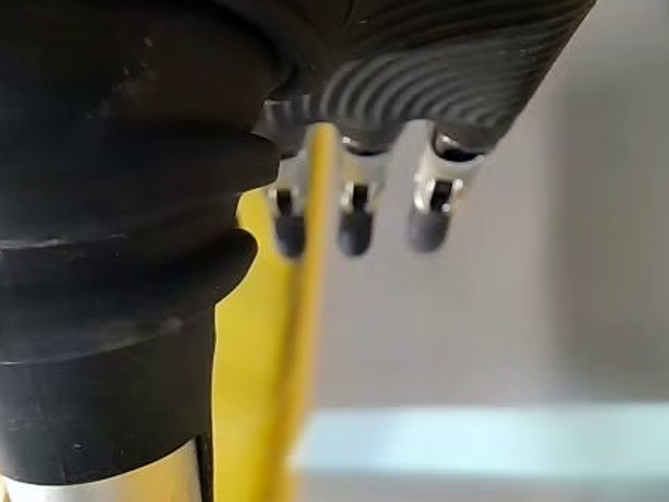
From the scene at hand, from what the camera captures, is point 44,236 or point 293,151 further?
point 293,151

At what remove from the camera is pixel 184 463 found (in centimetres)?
7.1

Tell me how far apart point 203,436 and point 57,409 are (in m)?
0.025

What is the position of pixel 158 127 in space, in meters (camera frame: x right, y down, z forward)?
(-0.019, -0.014, 0.050)

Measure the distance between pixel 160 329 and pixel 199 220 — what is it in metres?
0.016

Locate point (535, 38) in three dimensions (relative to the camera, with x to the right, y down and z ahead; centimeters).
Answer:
(3.2, -3.4, 8.1)

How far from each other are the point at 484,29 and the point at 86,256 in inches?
2.65

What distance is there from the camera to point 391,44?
0.258 ft

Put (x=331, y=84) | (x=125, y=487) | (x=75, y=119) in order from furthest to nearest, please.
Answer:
(x=331, y=84), (x=125, y=487), (x=75, y=119)

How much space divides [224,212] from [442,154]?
0.102 meters

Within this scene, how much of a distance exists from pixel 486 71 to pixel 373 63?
0.022 metres

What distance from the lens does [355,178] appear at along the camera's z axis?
0.558ft

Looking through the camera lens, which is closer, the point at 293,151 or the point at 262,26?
the point at 262,26

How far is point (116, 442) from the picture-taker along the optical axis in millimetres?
61

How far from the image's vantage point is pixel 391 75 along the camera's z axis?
8.8 cm

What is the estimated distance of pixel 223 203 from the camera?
65mm

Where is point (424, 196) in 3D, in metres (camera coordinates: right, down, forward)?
(0.033, -0.019, 0.174)

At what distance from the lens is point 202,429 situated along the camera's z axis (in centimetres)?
7.3

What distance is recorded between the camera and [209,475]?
0.260ft

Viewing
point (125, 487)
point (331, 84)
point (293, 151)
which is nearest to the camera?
point (125, 487)

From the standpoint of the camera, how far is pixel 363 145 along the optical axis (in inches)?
5.92

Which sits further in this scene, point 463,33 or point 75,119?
point 463,33
